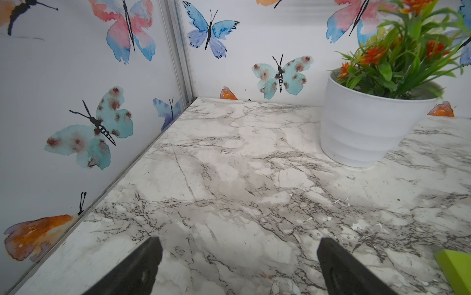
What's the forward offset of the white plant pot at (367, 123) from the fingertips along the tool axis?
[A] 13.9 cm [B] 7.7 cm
[A] 13.9 cm
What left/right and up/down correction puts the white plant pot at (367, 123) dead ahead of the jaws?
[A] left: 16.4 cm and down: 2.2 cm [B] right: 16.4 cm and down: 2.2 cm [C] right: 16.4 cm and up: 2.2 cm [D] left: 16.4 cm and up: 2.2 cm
[C] right: 16.4 cm and up: 2.2 cm
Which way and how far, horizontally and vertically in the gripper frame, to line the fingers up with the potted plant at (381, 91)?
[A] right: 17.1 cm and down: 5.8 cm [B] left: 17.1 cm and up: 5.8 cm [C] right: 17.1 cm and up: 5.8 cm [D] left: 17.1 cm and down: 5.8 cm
[C] right: 17.1 cm and up: 5.8 cm
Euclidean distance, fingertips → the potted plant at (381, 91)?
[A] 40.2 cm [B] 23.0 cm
[B] 23.0 cm
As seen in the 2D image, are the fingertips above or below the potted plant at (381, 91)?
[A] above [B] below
[B] below
